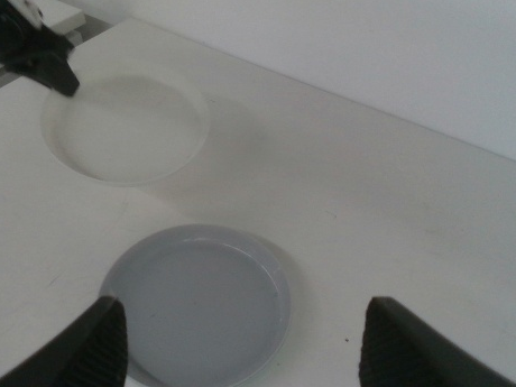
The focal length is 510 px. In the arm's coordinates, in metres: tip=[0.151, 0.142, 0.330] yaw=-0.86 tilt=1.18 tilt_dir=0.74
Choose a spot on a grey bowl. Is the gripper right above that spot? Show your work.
Grey bowl: at (196, 278)
Going straight down, the gripper lands: below the picture
Gap right in the picture ≈ -0.050 m
Gap up in the picture ≈ 0.255 m
Picture right, in the arm's axes = (cos(yaw), sin(yaw)) = (cos(-0.86), sin(-0.86)) = (0.652, -0.758)
Picture up, in the arm's axes = (-sin(yaw), cos(yaw)) = (0.758, 0.652)
Move = gap right × picture right + gap up × picture up = -0.050 × (0.652, -0.758) + 0.255 × (0.758, 0.652) = (0.161, 0.204) m
New position = tip + move = (0.151, 0.142) + (0.161, 0.204) = (0.312, 0.346) m
Length of the move = √(0.161² + 0.204²) = 0.260 m
Lined up (within 0.02 m)? 0.260 ≥ 0.02, so no
